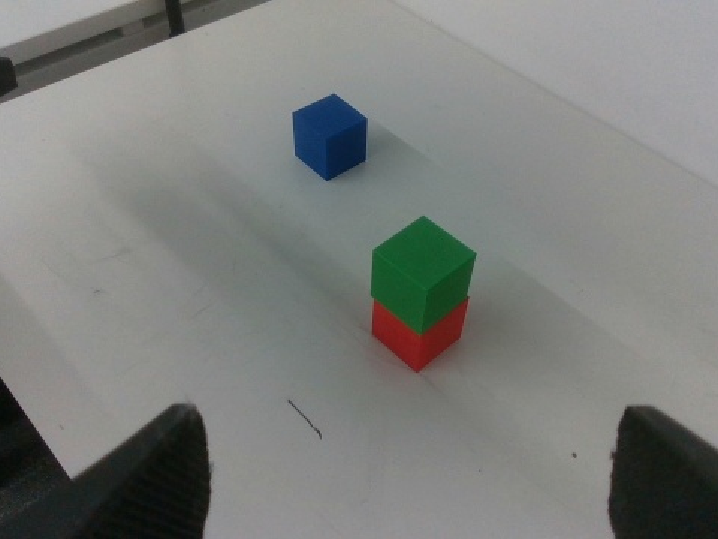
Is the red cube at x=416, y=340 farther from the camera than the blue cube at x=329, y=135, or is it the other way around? The blue cube.
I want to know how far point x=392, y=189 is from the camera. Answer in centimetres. 64.8 centimetres.
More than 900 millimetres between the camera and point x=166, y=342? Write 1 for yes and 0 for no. 0
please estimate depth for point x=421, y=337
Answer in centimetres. 48.4 centimetres.
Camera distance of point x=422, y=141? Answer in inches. 27.5 inches.
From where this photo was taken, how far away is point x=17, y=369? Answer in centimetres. 51.4 centimetres.
